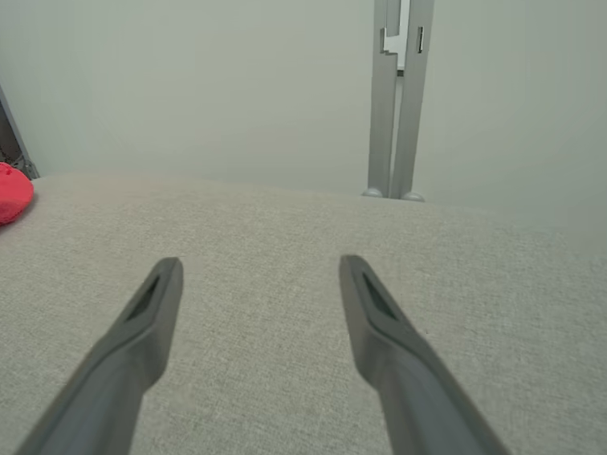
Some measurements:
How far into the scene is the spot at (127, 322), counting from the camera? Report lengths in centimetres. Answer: Depth: 8 cm.
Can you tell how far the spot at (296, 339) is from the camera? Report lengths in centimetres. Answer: Its depth is about 25 cm.
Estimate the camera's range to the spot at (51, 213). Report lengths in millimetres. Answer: Roughly 432 mm from the viewpoint.
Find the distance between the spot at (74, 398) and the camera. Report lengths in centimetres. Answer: 6 cm.
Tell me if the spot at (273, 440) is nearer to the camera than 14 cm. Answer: no
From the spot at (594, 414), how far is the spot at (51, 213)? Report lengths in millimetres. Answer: ~503 mm
